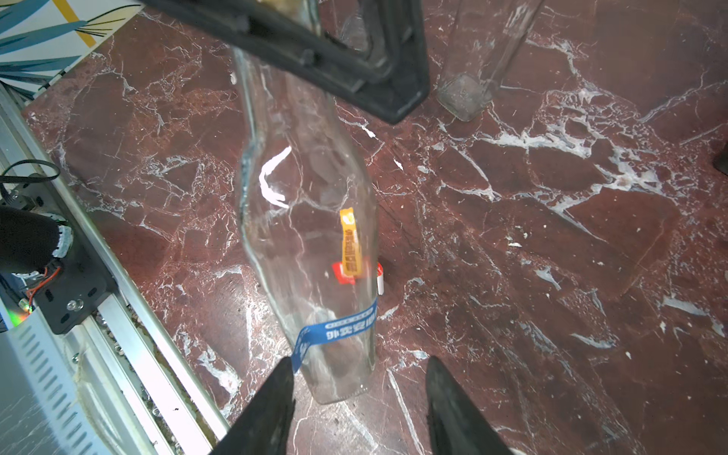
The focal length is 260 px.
[request] Roughly how far is pixel column 584, row 148 from pixel column 590, row 339 in the actual scene (inches)? Just the number.
[reply] 7.2
[request] Roughly how far is pixel column 211, row 259 from pixel column 107, row 393 in the actual scene (inches)? Just the number.
[reply] 6.1
[request] Roughly how far is pixel column 416, row 133 from pixel column 248, row 38 in the actual scene (inches)? Just the number.
[reply] 10.4
[request] How far from the camera would you say pixel column 248, row 38 is (inches)? Just the number.
[reply] 2.4
[request] Which of these is closer to the viewer: pixel column 178, row 101 or pixel column 584, row 148?
[reply] pixel column 584, row 148
[request] Along the viewing direction, how far away is pixel column 590, row 339 (inches)? Just the number.
[reply] 9.2
[request] More than 5 inches between the camera and pixel column 211, row 259? Yes or no?
[reply] Yes.
[request] How far from the camera would you say pixel column 416, row 133 is (inches)? Just the number.
[reply] 11.9
